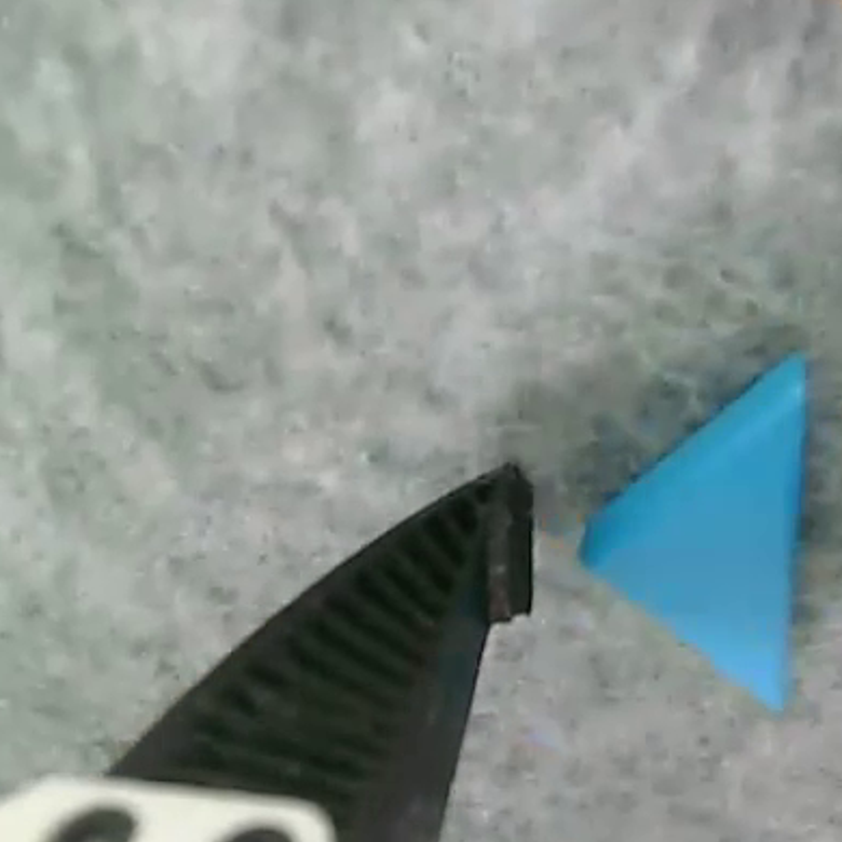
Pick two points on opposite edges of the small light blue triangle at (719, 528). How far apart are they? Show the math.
True size ≈ 2.7 cm
Edges: (587, 520), (800, 533)
Size in pixels = √((800 - 587)² + (533 - 520)²) = 213 px
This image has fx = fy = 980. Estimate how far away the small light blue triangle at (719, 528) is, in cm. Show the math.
Distance = focal length × true size / size in pixels = 980 × 2.7 / 213 = 12.4 cm
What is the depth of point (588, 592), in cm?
13.4
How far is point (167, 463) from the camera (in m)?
0.128
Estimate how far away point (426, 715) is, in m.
0.089
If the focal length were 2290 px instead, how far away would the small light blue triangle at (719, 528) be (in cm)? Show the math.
Distance = focal length × true size / size in pixels = 2290 × 2.7 / 213 = 29.0 cm
